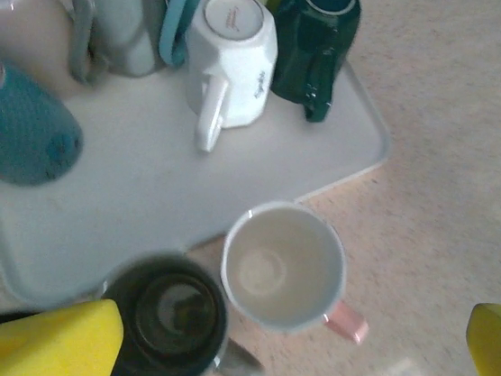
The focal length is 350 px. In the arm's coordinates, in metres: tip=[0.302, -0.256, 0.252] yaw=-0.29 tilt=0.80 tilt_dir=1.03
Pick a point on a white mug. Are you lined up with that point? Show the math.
White mug: at (231, 34)
Where the gripper would land if lowered straight down: (243, 309)
Gap right in the picture ≈ -0.018 m
Gap up in the picture ≈ 0.195 m
Picture right, in the arm's axes = (cos(yaw), sin(yaw)) = (cos(-0.29), sin(-0.29)) = (0.958, -0.286)
Picture up, in the arm's axes = (-sin(yaw), cos(yaw)) = (0.286, 0.958)
Move = gap right × picture right + gap up × picture up = -0.018 × (0.958, -0.286) + 0.195 × (0.286, 0.958) = (0.039, 0.192) m
Target = tip + move = (0.302, -0.256) + (0.039, 0.192) = (0.341, -0.064) m
Distance to move = √(0.039² + 0.192²) = 0.196 m
Lined up (within 0.02 m)? 0.196 ≥ 0.02, so no
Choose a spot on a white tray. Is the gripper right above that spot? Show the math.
White tray: at (141, 193)
Where the gripper would land if lowered straight down: (243, 309)
Gap right in the picture ≈ -0.088 m
Gap up in the picture ≈ 0.099 m
Picture right, in the arm's axes = (cos(yaw), sin(yaw)) = (cos(-0.29), sin(-0.29)) = (0.958, -0.286)
Picture up, in the arm's axes = (-sin(yaw), cos(yaw)) = (0.286, 0.958)
Move = gap right × picture right + gap up × picture up = -0.088 × (0.958, -0.286) + 0.099 × (0.286, 0.958) = (-0.056, 0.120) m
Target = tip + move = (0.302, -0.256) + (-0.056, 0.120) = (0.246, -0.136) m
Distance to move = √((-0.056)² + 0.120²) = 0.132 m
Lined up (within 0.02 m)? 0.132 ≥ 0.02, so no
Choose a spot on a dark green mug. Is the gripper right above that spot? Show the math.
Dark green mug: at (317, 16)
Where the gripper would land if lowered straight down: (243, 309)
Gap right in the picture ≈ 0.050 m
Gap up in the picture ≈ 0.225 m
Picture right, in the arm's axes = (cos(yaw), sin(yaw)) = (cos(-0.29), sin(-0.29)) = (0.958, -0.286)
Picture up, in the arm's axes = (-sin(yaw), cos(yaw)) = (0.286, 0.958)
Move = gap right × picture right + gap up × picture up = 0.050 × (0.958, -0.286) + 0.225 × (0.286, 0.958) = (0.112, 0.201) m
Target = tip + move = (0.302, -0.256) + (0.112, 0.201) = (0.414, -0.055) m
Distance to move = √(0.112² + 0.201²) = 0.230 m
Lined up (within 0.02 m)? 0.230 ≥ 0.02, so no
